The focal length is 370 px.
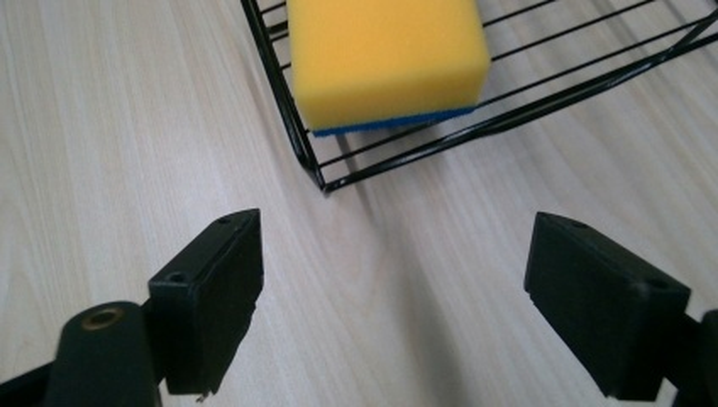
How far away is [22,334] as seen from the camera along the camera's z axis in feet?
0.609

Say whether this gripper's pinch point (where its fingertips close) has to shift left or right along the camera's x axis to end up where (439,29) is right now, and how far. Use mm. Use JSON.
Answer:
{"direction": "right", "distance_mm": 19}

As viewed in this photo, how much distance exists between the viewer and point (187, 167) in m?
0.201

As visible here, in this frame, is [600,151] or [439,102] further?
[600,151]

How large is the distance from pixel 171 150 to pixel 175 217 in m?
0.040

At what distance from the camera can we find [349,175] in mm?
187

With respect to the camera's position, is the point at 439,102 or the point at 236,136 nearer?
the point at 439,102

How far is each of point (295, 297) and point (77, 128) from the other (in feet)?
0.546

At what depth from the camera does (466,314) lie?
167mm

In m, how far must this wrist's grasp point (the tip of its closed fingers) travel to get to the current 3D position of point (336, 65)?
0.058

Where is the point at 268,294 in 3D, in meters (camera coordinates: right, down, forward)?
(-0.044, 0.044, 0.179)

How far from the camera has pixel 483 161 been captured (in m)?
0.184

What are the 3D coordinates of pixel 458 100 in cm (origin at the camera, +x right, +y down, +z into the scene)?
(3.7, -3.8, 13.8)

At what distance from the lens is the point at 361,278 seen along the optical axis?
176 millimetres

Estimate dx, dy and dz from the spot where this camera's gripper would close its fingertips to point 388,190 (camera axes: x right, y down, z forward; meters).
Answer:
(0.006, -0.013, 0.073)

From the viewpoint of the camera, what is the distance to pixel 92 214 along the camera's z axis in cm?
19.9

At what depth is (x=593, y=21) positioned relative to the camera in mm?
198

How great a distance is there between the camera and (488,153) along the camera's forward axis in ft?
0.606

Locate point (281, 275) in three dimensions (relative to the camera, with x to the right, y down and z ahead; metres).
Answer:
(-0.037, 0.035, 0.180)

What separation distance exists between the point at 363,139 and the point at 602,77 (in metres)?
0.127

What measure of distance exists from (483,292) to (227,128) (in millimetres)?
158

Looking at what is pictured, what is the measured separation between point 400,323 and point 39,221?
0.203 m

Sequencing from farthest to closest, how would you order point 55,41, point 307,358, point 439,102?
1. point 55,41
2. point 307,358
3. point 439,102

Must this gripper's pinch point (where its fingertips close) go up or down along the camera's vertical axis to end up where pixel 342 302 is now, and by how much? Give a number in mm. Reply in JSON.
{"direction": "down", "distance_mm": 40}

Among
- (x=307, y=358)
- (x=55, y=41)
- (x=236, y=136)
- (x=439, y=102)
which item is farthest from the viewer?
(x=55, y=41)

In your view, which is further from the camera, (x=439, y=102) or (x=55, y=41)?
(x=55, y=41)

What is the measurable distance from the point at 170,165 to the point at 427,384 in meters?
0.172
